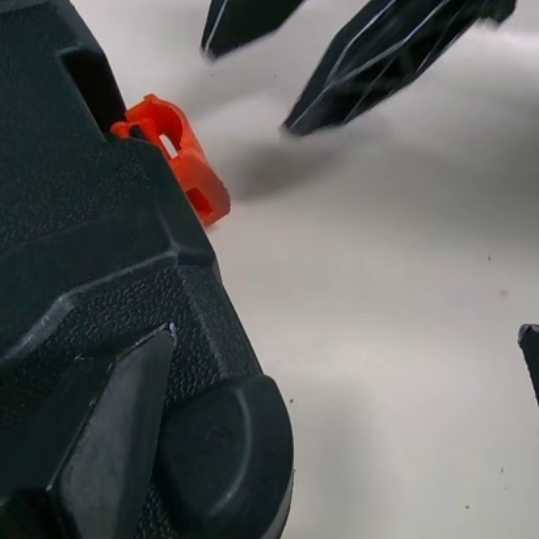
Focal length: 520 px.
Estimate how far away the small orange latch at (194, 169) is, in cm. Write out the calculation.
Actual size ~ 4.0 cm
Opposite edges: (134, 108), (228, 204)
Apparent size = sqrt((228 - 134)**2 + (204 - 108)**2) = 134 px
Distance = focal length * actual size / apparent size = 520 * 4.0 / 134 = 15.5 cm
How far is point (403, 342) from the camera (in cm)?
16.6
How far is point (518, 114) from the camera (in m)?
0.23
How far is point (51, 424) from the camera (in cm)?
6.6
